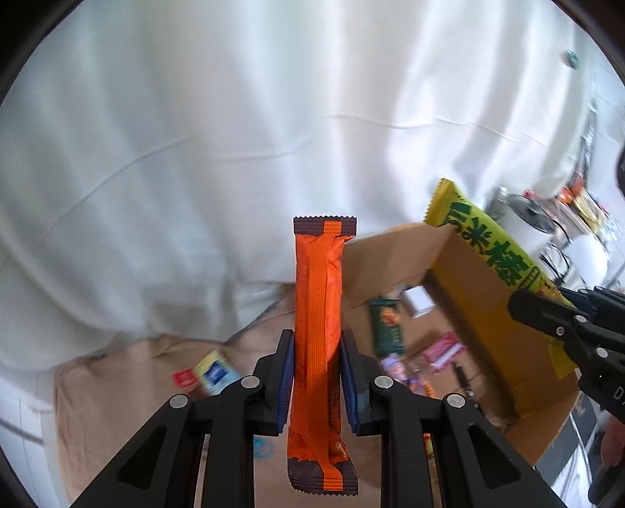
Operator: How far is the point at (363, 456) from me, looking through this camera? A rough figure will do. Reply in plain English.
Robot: 25cm from the camera.
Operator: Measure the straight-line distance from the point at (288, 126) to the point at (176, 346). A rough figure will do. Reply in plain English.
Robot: approx 39cm
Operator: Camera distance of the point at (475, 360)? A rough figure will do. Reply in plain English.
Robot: Approximately 31cm.
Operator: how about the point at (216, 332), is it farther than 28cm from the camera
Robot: yes
